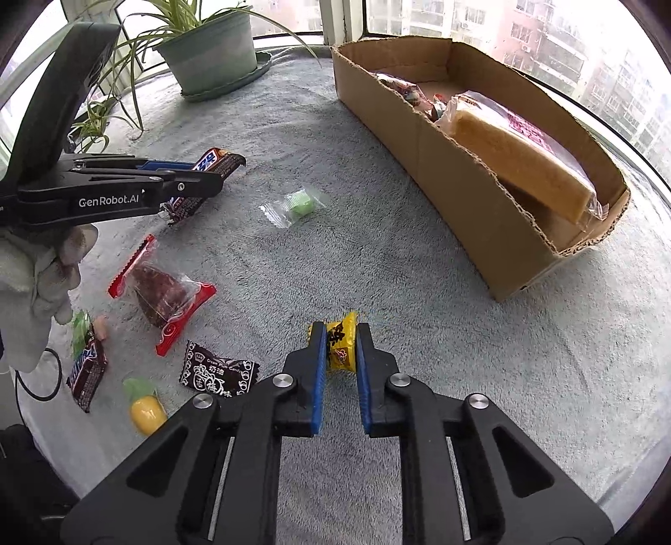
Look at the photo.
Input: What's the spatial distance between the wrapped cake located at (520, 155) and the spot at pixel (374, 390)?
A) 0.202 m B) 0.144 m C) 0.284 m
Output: B) 0.144 m
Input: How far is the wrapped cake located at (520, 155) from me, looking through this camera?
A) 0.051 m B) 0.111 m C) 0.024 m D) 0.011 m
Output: B) 0.111 m
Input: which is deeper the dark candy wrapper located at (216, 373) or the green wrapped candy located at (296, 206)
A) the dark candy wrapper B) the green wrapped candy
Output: B) the green wrapped candy
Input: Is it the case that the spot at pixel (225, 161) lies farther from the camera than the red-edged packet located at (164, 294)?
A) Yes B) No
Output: A) Yes
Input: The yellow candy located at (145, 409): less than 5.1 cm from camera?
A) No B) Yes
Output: A) No
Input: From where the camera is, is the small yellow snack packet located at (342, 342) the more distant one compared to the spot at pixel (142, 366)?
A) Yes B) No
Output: B) No
